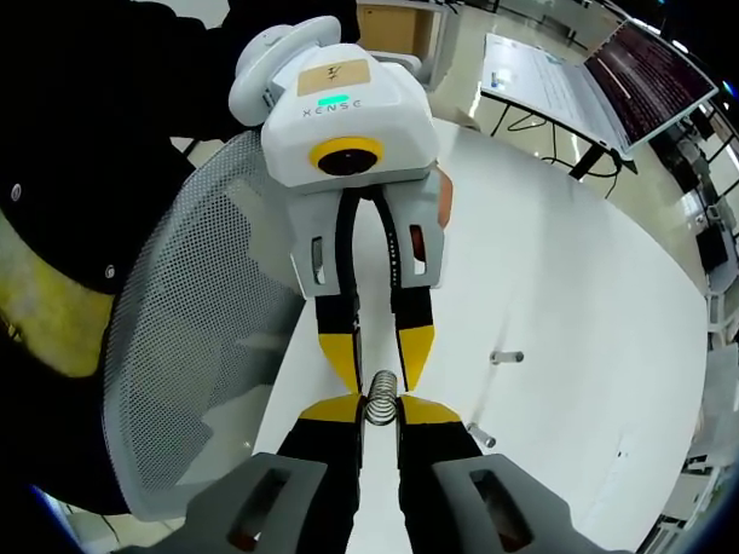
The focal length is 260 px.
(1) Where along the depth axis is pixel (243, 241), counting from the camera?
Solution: approx. 237 mm
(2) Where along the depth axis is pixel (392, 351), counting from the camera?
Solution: approx. 278 mm
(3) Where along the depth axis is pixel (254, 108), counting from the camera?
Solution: approx. 83 mm
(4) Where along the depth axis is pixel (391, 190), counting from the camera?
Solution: approx. 132 mm
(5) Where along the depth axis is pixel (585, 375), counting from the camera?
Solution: approx. 250 mm
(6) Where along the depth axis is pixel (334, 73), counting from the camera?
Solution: approx. 69 mm
